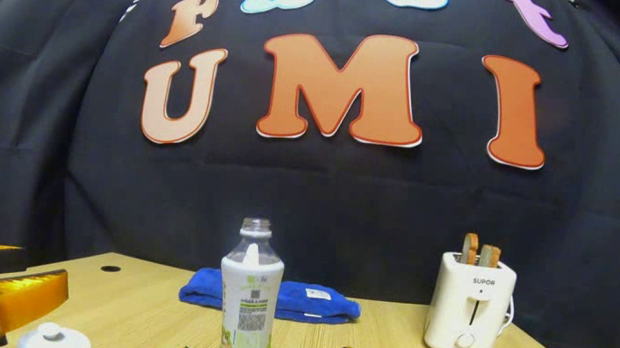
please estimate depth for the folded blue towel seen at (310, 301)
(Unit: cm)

49.3 centimetres

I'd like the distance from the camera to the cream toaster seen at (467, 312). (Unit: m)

0.350 metres

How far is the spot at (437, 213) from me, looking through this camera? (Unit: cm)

56.6 centimetres

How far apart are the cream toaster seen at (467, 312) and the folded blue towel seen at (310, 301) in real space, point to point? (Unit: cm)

28.9 centimetres

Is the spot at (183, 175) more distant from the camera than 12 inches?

yes

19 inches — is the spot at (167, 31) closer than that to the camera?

no

